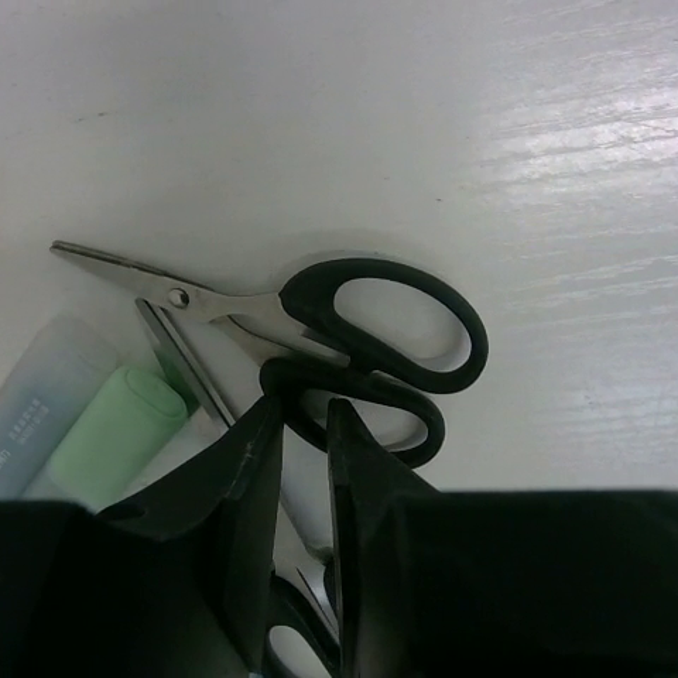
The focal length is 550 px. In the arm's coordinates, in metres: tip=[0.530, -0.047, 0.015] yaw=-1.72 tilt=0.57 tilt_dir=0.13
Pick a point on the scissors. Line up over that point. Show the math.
Scissors: at (308, 349)
Spot straight below the gripper: (305, 404)
Error right in the image ≈ 0.001 m
Error up in the image ≈ 0.015 m
Image right, in the arm's axes = (cos(yaw), sin(yaw)) = (cos(-1.72), sin(-1.72)) = (-0.149, -0.989)
Image up, in the arm's axes = (-sin(yaw), cos(yaw)) = (0.989, -0.149)
Move = error right × image right + error up × image up = 0.001 × (-0.149, -0.989) + 0.015 × (0.989, -0.149) = (0.015, -0.003) m
Target = tip + move = (0.530, -0.047) + (0.015, -0.003) = (0.545, -0.050) m
Length of the move = √(0.015² + (-0.003)²) = 0.015 m
Lined up to begin with (within 0.02 m)? 0.015 < 0.02, so yes
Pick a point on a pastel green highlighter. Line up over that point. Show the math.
Pastel green highlighter: at (134, 413)
Spot straight below the gripper: (305, 404)
Error right in the image ≈ -0.044 m
Error up in the image ≈ 0.001 m
Image right, in the arm's axes = (cos(yaw), sin(yaw)) = (cos(-1.72), sin(-1.72)) = (-0.149, -0.989)
Image up, in the arm's axes = (-sin(yaw), cos(yaw)) = (0.989, -0.149)
Move = error right × image right + error up × image up = -0.044 × (-0.149, -0.989) + 0.001 × (0.989, -0.149) = (0.008, 0.043) m
Target = tip + move = (0.530, -0.047) + (0.008, 0.043) = (0.538, -0.004) m
Length of the move = √(0.008² + 0.043²) = 0.044 m
Lined up to begin with (within 0.02 m)? 0.044 ≥ 0.02, so no
